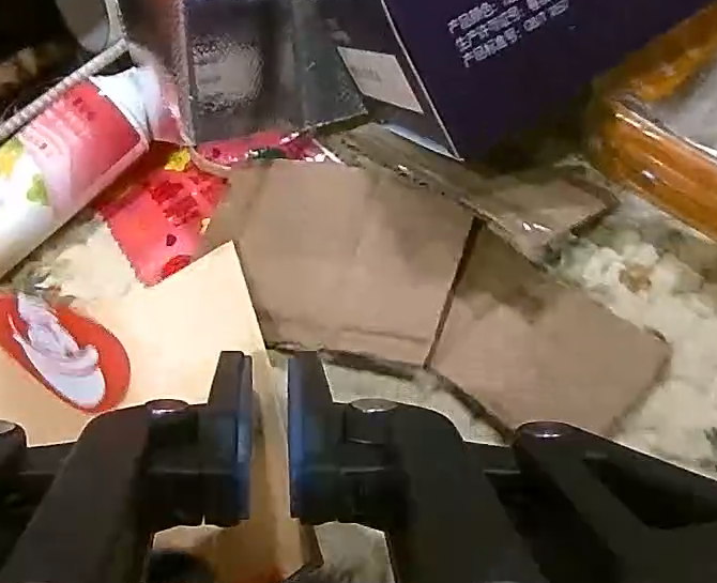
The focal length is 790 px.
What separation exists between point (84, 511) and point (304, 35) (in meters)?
0.167

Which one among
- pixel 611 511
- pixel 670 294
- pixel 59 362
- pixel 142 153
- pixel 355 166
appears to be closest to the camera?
pixel 611 511

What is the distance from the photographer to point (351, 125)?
0.222 m

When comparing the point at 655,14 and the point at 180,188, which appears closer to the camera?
the point at 655,14

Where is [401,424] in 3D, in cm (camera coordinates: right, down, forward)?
(0.5, 1.6, 9.6)

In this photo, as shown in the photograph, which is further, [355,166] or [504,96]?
[355,166]

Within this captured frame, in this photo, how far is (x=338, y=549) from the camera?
15.7cm

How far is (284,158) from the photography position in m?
0.215

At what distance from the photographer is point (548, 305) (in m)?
0.187

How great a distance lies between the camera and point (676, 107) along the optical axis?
0.200 metres

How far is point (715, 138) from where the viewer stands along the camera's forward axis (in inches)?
7.74

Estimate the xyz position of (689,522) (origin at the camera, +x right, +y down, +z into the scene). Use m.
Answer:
(0.034, 0.025, 0.075)

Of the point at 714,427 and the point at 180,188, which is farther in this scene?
the point at 180,188

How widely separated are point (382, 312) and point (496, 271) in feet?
0.098

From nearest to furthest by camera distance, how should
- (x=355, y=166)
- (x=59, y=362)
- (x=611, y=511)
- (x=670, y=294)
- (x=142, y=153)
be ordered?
1. (x=611, y=511)
2. (x=59, y=362)
3. (x=670, y=294)
4. (x=355, y=166)
5. (x=142, y=153)

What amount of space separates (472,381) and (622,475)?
95 millimetres

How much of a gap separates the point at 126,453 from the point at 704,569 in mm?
60

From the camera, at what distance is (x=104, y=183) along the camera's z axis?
219 millimetres

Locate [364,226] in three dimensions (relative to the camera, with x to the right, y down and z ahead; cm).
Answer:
(0.2, -1.6, 20.1)

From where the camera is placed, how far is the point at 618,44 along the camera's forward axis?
178 millimetres

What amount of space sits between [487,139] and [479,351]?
1.89 inches

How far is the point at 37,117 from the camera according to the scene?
0.214 m

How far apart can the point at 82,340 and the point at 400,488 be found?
0.341 ft
